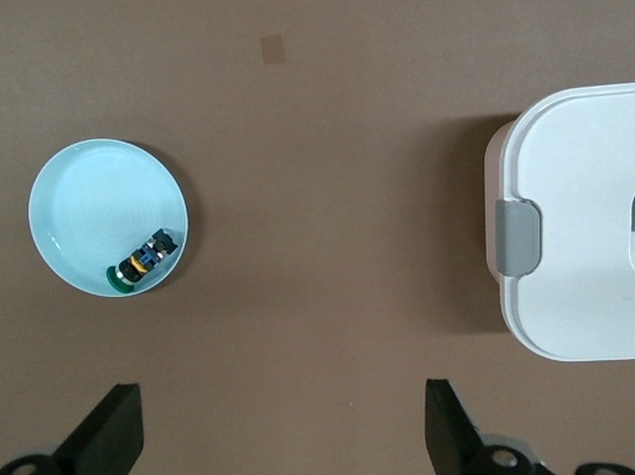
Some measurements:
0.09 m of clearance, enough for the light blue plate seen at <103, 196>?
No.
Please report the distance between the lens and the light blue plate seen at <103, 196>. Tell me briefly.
The light blue plate seen at <103, 196> lies at roughly 56.4 cm from the camera.
